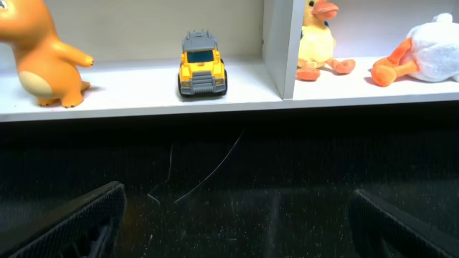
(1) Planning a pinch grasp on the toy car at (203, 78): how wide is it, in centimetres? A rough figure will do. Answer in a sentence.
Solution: To fit around the toy car at (203, 78), the fingers should spread 5 cm.
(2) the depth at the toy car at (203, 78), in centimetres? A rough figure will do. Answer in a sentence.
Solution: The camera sees the toy car at (203, 78) at a depth of 27 cm.
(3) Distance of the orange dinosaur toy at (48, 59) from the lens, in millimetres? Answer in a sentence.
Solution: The estimated depth of the orange dinosaur toy at (48, 59) from the camera is 265 mm.
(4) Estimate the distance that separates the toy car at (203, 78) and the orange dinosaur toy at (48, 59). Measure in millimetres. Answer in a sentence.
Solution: Between the toy car at (203, 78) and the orange dinosaur toy at (48, 59), the distance is 179 mm.
